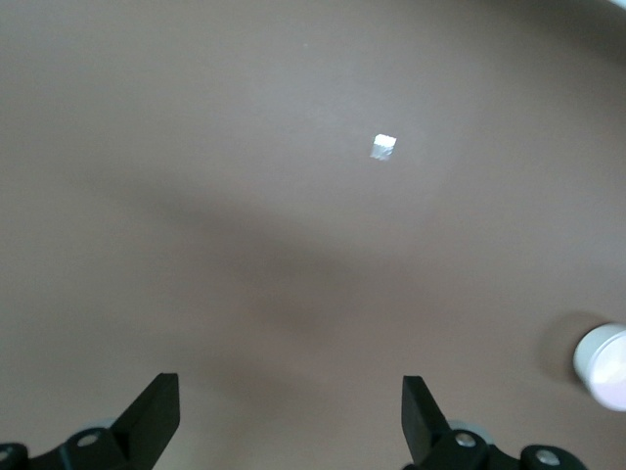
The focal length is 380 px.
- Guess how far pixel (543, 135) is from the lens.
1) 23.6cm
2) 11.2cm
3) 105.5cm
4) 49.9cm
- 4)
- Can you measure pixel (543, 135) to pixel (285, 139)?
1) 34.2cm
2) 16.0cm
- 1)
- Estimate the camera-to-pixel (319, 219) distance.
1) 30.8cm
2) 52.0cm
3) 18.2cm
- 2)
